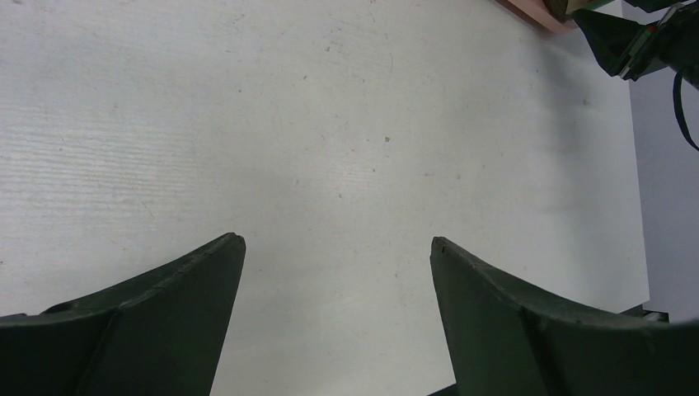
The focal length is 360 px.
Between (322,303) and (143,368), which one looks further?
(322,303)

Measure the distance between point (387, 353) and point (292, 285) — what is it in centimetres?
10.4

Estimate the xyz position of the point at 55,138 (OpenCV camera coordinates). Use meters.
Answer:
(-0.149, -0.033, 0.180)

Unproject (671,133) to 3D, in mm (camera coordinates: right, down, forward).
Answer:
(549, -117, 597)

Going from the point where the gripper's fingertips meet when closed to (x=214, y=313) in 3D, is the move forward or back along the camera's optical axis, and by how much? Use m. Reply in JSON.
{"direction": "back", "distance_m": 0.031}

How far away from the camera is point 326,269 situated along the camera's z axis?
0.262m

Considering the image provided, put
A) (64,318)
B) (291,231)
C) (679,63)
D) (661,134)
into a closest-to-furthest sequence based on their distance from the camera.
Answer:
(64,318) → (291,231) → (679,63) → (661,134)

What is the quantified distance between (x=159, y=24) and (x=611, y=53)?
0.426m

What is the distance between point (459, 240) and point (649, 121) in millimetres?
533

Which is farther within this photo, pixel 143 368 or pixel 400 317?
pixel 400 317

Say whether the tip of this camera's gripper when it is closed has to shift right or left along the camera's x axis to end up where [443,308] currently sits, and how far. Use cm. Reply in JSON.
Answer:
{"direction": "right", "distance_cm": 3.9}

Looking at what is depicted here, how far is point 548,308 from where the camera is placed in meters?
0.075

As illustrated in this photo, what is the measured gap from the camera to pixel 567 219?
0.465m

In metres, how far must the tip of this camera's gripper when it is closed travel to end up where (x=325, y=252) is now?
0.115

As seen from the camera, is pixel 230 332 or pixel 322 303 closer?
pixel 230 332

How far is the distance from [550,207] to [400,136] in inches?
9.99

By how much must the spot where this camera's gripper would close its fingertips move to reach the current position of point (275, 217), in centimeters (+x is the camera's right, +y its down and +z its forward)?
(-4.4, -0.7, 9.4)

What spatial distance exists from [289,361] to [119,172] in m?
0.158

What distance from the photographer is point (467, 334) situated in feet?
0.335

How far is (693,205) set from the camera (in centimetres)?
57.7

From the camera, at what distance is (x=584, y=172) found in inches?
19.82

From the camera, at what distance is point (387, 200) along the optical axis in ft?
0.980

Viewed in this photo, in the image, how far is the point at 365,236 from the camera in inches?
11.17

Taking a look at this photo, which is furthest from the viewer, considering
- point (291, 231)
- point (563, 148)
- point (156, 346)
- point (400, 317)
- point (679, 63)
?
point (563, 148)

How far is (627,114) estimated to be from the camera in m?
0.610

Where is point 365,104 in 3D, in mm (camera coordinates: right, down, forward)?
(15, -81, 294)

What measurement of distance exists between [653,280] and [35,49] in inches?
33.39
